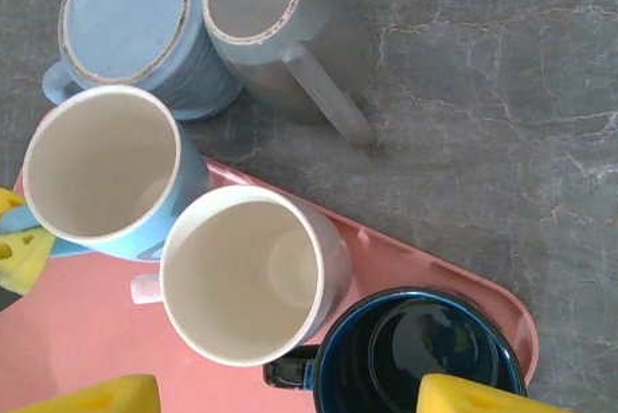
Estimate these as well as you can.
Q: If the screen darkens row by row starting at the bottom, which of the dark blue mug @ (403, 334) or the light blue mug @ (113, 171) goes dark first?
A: the dark blue mug
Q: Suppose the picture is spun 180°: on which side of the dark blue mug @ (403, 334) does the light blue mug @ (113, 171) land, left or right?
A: right
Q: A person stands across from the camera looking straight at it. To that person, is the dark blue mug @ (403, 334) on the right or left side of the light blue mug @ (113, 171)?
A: left
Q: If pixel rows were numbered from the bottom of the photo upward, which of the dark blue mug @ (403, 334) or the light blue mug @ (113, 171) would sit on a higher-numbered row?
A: the light blue mug
